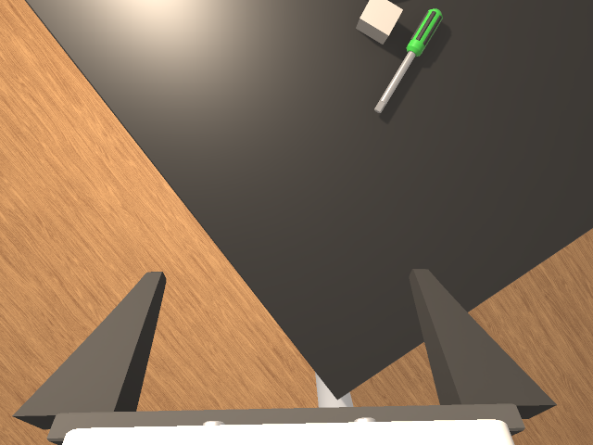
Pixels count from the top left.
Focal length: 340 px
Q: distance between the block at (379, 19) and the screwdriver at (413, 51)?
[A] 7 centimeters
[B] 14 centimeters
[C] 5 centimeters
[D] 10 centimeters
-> [C] 5 centimeters
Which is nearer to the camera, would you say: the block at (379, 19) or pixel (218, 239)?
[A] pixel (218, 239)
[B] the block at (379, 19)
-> [B] the block at (379, 19)
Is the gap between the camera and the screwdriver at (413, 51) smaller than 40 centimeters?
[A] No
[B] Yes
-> [B] Yes
